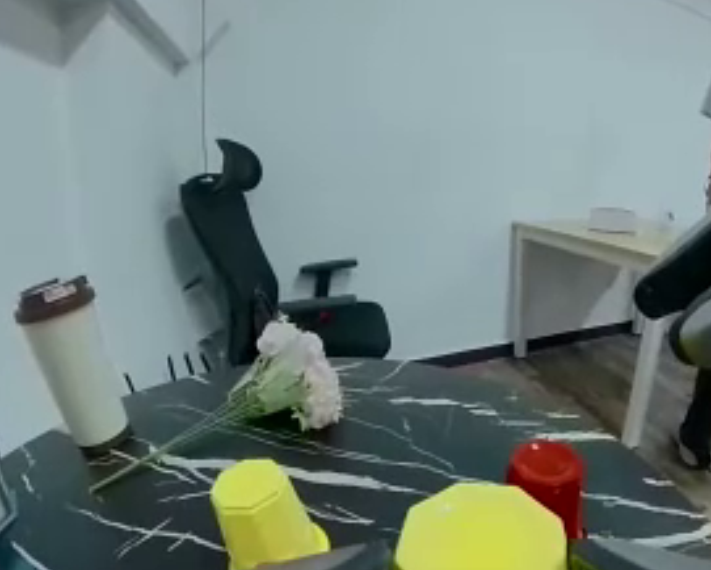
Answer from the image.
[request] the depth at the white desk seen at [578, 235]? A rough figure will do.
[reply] It's roughly 141 cm from the lens.
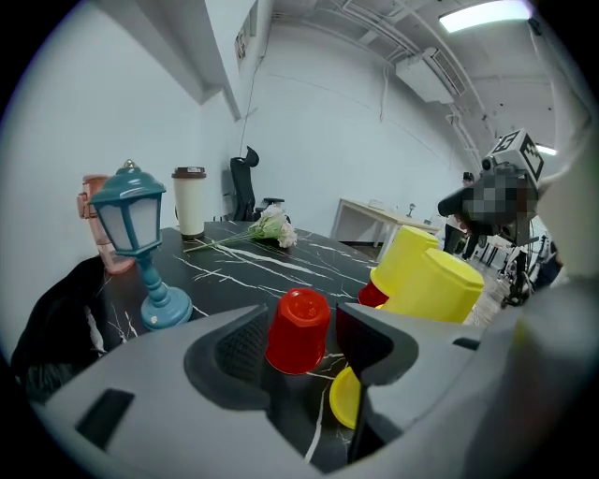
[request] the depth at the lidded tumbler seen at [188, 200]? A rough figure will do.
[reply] It's roughly 29 cm from the lens.
